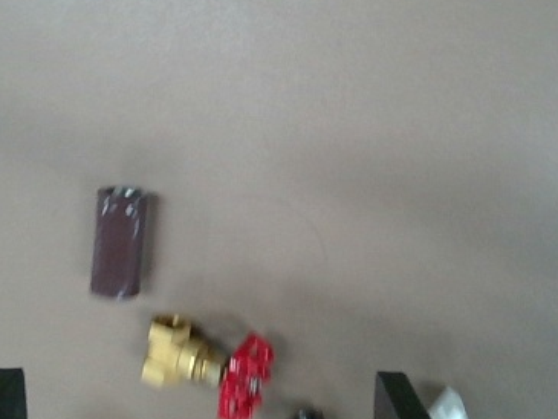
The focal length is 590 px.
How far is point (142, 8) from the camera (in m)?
0.340
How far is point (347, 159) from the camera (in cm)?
33.4
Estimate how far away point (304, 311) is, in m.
0.349
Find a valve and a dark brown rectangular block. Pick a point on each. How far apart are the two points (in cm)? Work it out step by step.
Valve: at (204, 364), depth ≈ 33.9 cm
Dark brown rectangular block: at (121, 242), depth ≈ 33.9 cm
Gap across the image ≈ 8.4 cm
Depth gap = 33.9 − 33.9 = 0.0 cm
Distance = √(gap across the image² + depth gap²) = √(8.4² + 0.0²) = 8.4 cm
